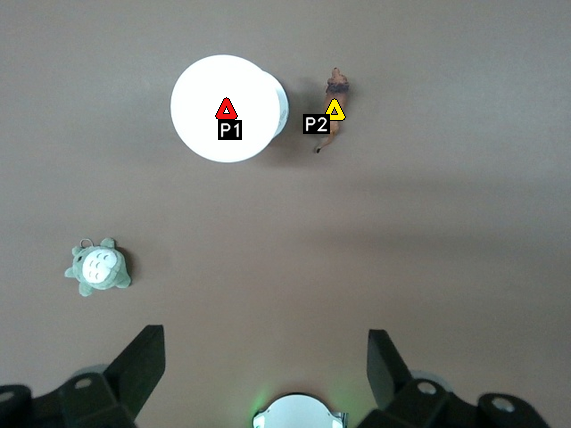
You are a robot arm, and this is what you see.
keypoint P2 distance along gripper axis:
38 centimetres
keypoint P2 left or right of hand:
right
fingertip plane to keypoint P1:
22 centimetres
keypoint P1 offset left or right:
6 centimetres to the left
